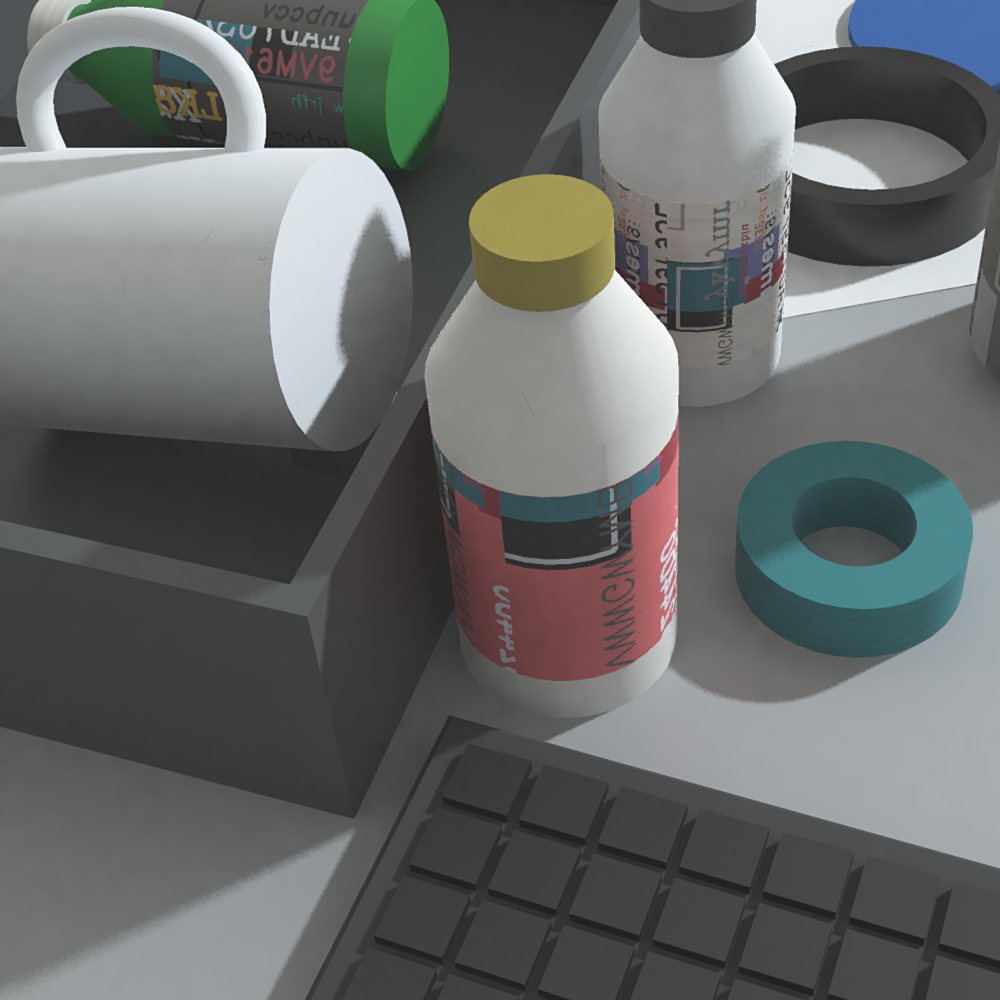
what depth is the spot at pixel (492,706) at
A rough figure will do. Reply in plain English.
The estimated depth of the spot at pixel (492,706) from the camera is 0.43 metres.
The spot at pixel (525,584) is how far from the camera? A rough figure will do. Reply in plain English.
The image puts the spot at pixel (525,584) at a depth of 0.39 metres.
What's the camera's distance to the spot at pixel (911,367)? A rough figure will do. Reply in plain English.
From the viewpoint of this photo, the spot at pixel (911,367) is 0.51 metres away.
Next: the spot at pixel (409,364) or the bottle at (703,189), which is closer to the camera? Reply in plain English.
In the depth comparison of the spot at pixel (409,364) and the bottle at (703,189), the closer one is the bottle at (703,189).
